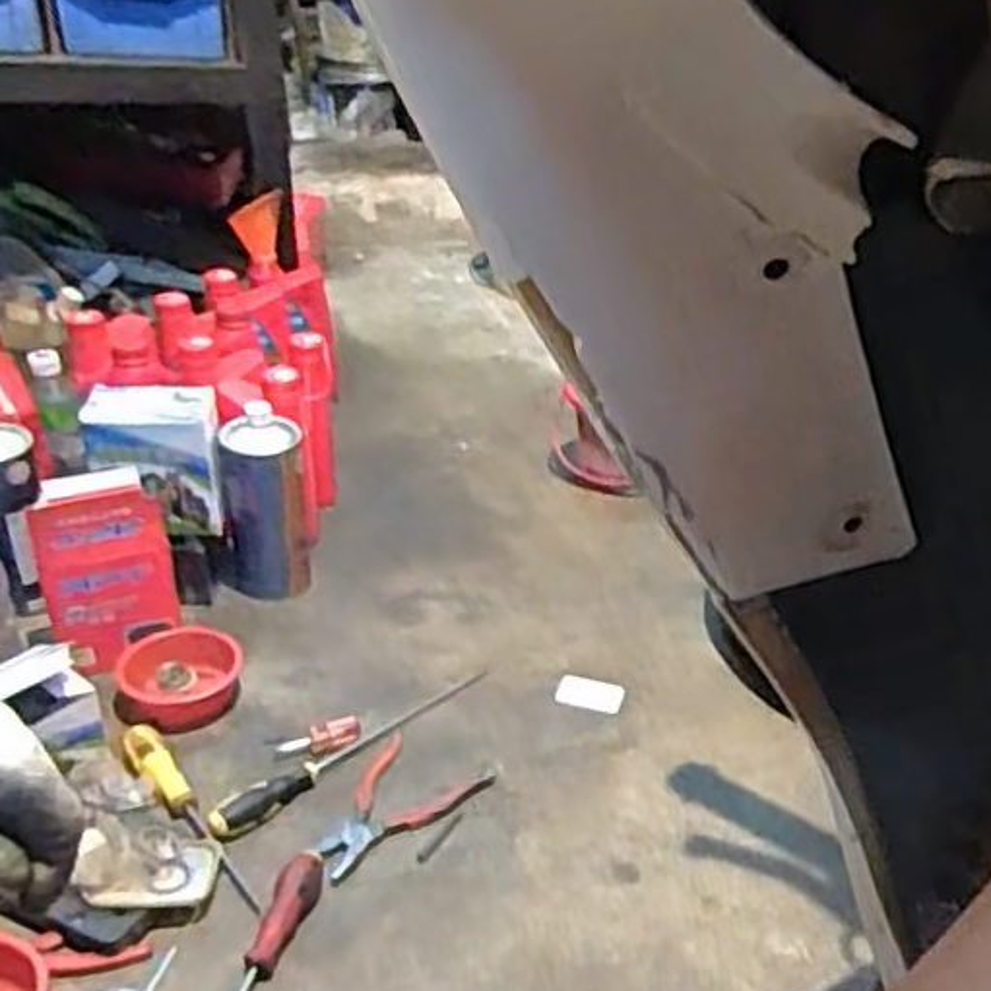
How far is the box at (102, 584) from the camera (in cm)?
114.7
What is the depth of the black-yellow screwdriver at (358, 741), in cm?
113.0
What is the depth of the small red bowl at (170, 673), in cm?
117.2
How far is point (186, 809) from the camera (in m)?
1.02
